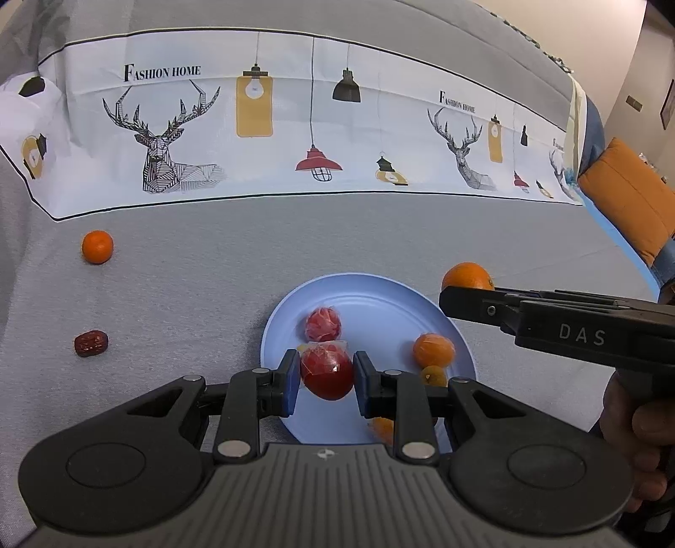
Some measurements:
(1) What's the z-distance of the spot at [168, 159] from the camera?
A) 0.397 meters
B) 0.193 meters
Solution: A
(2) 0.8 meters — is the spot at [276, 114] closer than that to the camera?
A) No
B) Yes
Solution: B
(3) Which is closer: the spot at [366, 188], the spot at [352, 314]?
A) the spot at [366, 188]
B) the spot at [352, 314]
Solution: B
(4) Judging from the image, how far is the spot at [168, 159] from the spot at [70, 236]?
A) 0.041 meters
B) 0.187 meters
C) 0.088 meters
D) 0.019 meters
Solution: B
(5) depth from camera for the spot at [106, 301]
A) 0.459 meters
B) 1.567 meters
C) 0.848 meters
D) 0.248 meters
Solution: D
